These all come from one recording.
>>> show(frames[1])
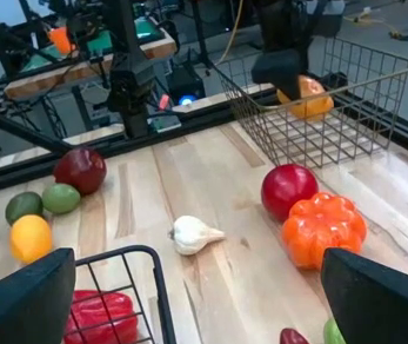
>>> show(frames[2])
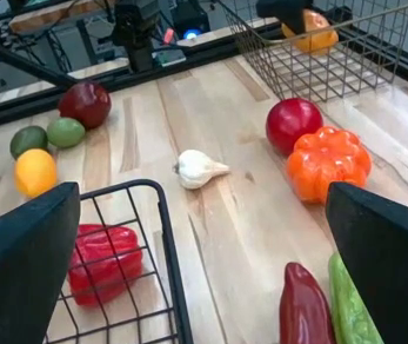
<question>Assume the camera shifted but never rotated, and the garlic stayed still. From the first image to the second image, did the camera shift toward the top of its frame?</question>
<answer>no</answer>
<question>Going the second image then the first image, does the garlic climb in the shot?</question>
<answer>no</answer>
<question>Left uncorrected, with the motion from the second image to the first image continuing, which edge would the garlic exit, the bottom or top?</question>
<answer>bottom</answer>
